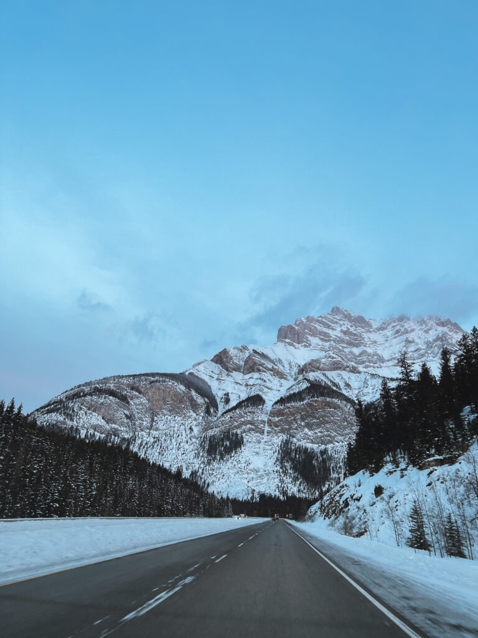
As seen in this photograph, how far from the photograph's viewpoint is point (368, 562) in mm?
15992

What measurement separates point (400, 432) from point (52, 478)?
53.6 metres

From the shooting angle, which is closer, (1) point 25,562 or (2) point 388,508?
(1) point 25,562

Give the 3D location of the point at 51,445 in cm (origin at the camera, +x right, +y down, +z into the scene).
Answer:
(-3287, 2219, 6412)

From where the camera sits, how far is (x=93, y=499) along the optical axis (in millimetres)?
63219

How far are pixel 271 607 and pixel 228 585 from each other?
2.26m

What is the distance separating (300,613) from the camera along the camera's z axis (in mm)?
6594

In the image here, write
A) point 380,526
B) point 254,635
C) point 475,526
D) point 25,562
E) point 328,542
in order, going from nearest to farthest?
point 254,635
point 25,562
point 475,526
point 328,542
point 380,526

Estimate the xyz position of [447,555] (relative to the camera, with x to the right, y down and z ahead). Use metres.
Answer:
(13.00, 14.75, 22.86)

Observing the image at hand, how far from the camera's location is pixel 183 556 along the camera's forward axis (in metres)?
14.8

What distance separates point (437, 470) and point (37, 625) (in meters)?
40.6

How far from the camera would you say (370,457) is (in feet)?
209

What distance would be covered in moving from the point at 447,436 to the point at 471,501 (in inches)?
682

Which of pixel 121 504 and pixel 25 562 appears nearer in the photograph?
pixel 25 562

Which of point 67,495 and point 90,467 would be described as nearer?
point 67,495

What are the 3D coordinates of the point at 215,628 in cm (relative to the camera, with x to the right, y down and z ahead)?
(-35, 452, 534)

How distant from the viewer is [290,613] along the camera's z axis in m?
6.55

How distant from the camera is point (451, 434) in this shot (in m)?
48.2

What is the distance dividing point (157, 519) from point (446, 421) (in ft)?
133

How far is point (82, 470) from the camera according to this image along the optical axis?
61375 millimetres

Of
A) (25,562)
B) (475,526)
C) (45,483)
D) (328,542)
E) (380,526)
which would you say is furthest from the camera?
(45,483)

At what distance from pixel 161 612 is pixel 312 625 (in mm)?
2458

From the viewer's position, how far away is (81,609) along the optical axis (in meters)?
6.09
